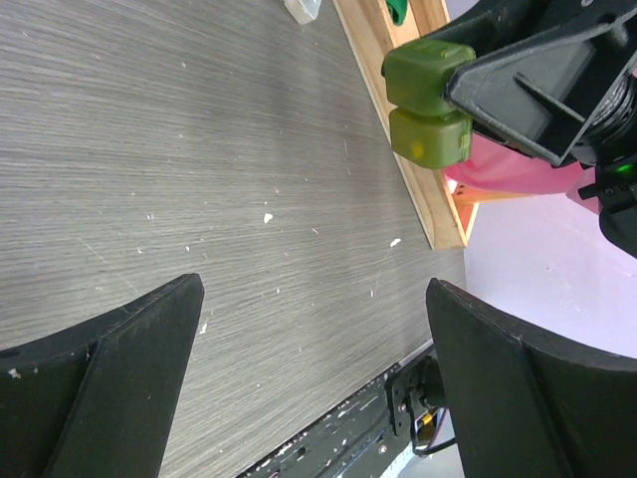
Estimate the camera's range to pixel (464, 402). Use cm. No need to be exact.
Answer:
About 11 cm.
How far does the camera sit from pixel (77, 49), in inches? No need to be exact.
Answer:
Approximately 9 in.
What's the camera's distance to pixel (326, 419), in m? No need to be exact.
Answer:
It's roughly 0.37 m from the lens.
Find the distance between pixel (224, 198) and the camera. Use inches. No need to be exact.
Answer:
Approximately 12 in.
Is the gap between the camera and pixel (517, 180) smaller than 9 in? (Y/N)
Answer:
N
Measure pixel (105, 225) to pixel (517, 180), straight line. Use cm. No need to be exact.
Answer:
Estimated: 45 cm.
